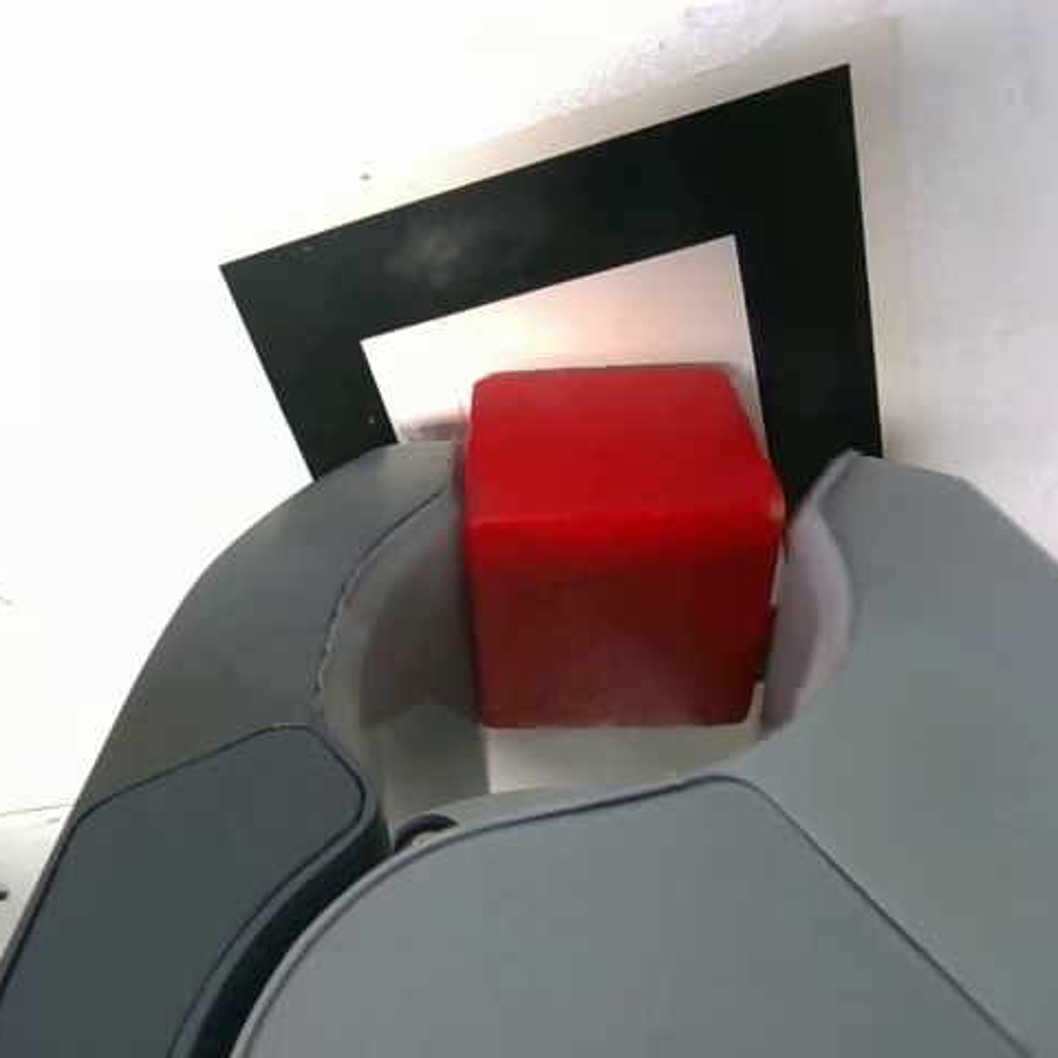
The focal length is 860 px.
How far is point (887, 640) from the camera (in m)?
0.075
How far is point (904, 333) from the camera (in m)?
0.134
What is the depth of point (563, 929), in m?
0.056
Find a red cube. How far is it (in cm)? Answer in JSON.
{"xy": [620, 541], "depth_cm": 10.7}
